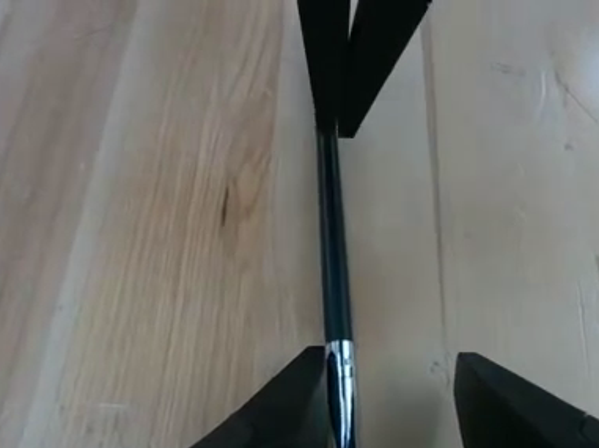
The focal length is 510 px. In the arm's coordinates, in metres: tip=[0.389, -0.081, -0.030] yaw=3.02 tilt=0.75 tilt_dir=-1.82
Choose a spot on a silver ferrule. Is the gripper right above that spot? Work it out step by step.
Silver ferrule: pixel (341, 368)
Where the gripper would land: (401, 376)
Error right in the picture ~ -0.014 m
Error up in the picture ~ -0.004 m
Picture right, in the arm's axes = (cos(yaw), sin(yaw)) = (cos(3.02), sin(3.02)) = (-0.993, 0.121)
Picture up, in the arm's axes = (-sin(yaw), cos(yaw)) = (-0.121, -0.993)
Move = error right * picture right + error up * picture up = -0.014 * (-0.993, 0.121) + (-0.004) * (-0.121, -0.993) = (0.014, 0.002) m
New position = tip + move = (0.389, -0.081) + (0.014, 0.002) = (0.403, -0.079) m
Distance to move = sqrt(0.014**2 + 0.002**2) = 0.014 m
Lined up (within 0.02 m)? 0.014 < 0.02, so yes
